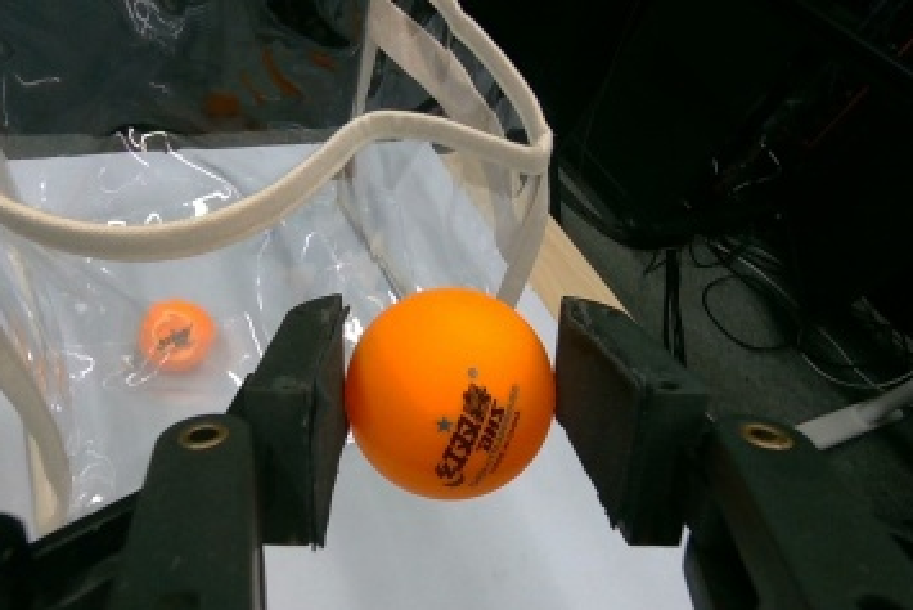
Q: If this photo were cut into a left photo and a right photo, which one, right or left, would the bag near (240, 158) mostly fit into?
A: Left
Q: Right or left: which direction should I push the orange ping-pong ball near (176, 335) to widen its gap from the photo's centre line?
A: Left
